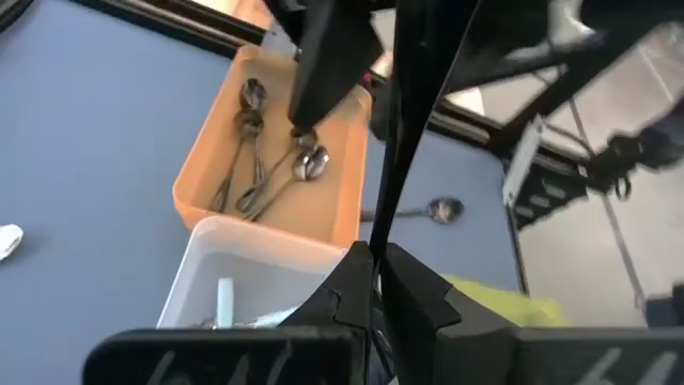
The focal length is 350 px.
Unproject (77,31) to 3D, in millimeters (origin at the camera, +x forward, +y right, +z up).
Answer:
(443, -346, 213)

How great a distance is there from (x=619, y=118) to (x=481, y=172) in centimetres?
277.2

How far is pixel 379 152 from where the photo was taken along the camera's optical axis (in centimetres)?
53.2

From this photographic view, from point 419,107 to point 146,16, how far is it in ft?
1.81

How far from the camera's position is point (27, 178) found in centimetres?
33.8

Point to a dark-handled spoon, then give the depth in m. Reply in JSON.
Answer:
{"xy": [445, 210], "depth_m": 0.498}

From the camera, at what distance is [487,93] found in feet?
2.26

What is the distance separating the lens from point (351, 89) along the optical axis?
157 mm

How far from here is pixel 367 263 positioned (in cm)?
8.7

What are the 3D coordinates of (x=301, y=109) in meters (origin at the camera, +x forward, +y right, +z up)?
(0.133, -0.017, 0.033)

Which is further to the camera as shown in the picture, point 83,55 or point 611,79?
point 611,79

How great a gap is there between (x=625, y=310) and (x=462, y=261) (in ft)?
5.76

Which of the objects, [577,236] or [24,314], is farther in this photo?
[577,236]

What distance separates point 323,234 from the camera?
1.388ft

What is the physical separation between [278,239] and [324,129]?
0.22m

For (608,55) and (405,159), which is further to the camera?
(608,55)

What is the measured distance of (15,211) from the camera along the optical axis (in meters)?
0.32

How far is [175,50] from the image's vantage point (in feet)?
1.60
